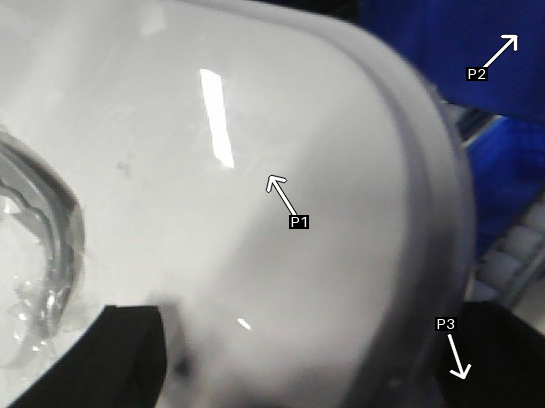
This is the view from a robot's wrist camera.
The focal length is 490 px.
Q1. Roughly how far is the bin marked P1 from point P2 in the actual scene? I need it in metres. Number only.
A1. 0.383

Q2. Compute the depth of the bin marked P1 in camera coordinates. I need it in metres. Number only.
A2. 0.114

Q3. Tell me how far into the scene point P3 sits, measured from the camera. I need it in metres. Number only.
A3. 0.097

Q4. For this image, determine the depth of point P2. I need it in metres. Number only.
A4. 0.410

